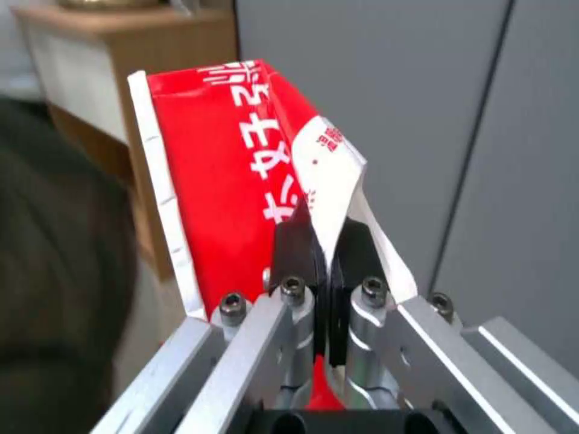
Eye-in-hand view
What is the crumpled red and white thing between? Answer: The gripper's black fingertips
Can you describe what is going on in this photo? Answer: A metal gripper with black fingertips is holding a crumpled red and white packet with white lettering on it. Behind it are plain grey panels, with a wooden cabinet at the upper left and a dark, blurry shape on the left side.
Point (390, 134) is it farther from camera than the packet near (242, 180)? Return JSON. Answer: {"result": true}
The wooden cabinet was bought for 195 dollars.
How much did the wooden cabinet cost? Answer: 195 dollars
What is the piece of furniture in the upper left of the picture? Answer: It is a wooden cabinet with a pale front panel.
